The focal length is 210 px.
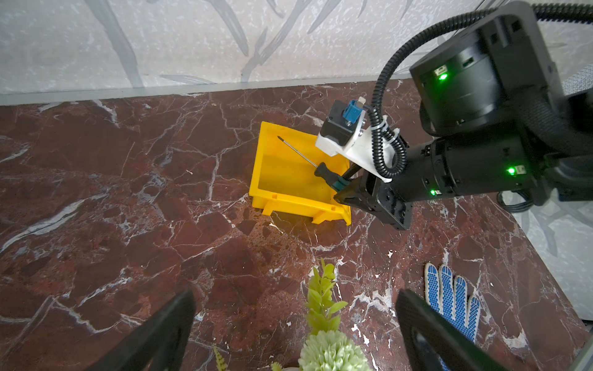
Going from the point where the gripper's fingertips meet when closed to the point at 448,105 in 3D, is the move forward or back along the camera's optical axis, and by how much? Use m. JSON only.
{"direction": "forward", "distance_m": 0.069}

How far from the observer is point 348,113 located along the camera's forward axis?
212 mm

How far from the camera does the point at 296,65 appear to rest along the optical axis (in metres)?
0.49

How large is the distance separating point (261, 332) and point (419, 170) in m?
0.28

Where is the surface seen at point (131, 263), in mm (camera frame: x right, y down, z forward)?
(-221, 101, 278)

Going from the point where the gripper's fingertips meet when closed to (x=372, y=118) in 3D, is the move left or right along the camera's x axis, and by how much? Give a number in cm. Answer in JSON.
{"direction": "right", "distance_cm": 7.3}

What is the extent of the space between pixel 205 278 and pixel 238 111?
291mm

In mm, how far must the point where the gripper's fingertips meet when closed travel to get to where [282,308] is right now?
247

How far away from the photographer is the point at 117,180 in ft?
1.02

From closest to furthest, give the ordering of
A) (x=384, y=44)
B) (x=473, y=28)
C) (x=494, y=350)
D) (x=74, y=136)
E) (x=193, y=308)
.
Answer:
(x=193, y=308) < (x=473, y=28) < (x=74, y=136) < (x=494, y=350) < (x=384, y=44)

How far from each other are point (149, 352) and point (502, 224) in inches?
28.07

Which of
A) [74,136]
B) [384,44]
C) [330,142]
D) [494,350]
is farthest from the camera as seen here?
[384,44]

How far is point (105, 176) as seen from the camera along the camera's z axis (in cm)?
30.9

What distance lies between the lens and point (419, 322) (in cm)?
7.9

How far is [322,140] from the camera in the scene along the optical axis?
0.23 meters

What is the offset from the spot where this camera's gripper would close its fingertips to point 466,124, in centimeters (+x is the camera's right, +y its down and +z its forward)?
(13.5, -9.5, 6.9)

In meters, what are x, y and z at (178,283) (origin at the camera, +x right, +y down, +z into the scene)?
(-0.160, 0.129, 0.285)

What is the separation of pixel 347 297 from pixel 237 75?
0.47m

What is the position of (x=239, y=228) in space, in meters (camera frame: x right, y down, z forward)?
(-0.090, 0.068, 0.335)

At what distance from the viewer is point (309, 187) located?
15.47 inches

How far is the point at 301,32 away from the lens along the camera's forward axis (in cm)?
42.9

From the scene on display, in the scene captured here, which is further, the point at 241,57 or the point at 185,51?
the point at 241,57

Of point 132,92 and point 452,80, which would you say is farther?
point 132,92

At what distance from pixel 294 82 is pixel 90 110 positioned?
0.39m

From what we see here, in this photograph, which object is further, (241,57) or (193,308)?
(241,57)

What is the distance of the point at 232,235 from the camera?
328mm

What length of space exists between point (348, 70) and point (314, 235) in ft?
1.47
